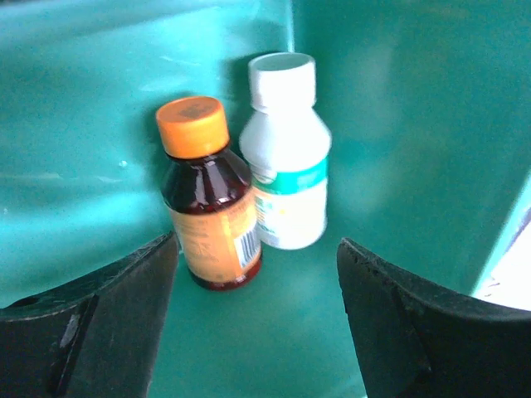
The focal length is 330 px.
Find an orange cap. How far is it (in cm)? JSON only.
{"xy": [192, 122], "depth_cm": 12.5}
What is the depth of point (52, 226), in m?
0.161
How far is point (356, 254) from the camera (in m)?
0.119
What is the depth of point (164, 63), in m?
0.144
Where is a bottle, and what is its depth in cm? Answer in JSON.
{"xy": [207, 192], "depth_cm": 13.9}
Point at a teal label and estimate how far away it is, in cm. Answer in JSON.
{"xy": [283, 182], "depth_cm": 15.6}
